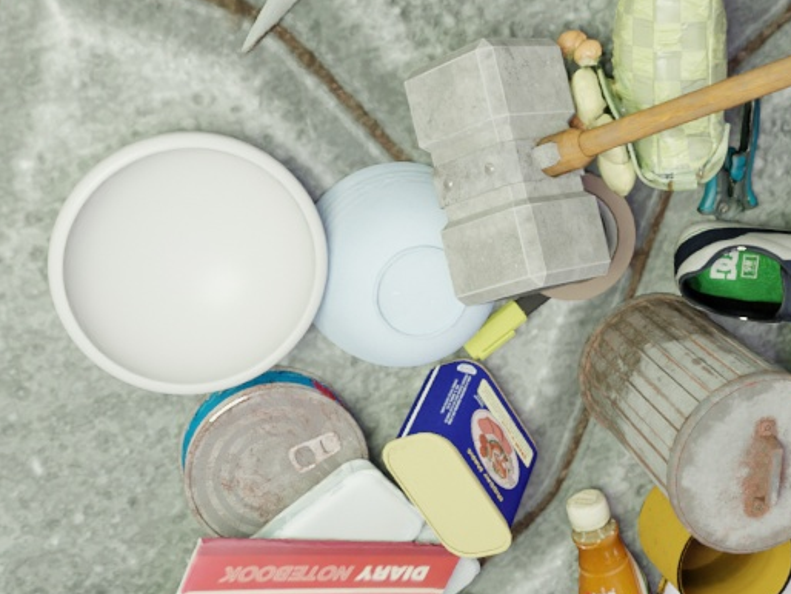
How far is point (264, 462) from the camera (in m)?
0.992
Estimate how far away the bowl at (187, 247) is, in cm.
93.6
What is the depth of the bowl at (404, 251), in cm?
98.7
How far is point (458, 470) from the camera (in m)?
1.000
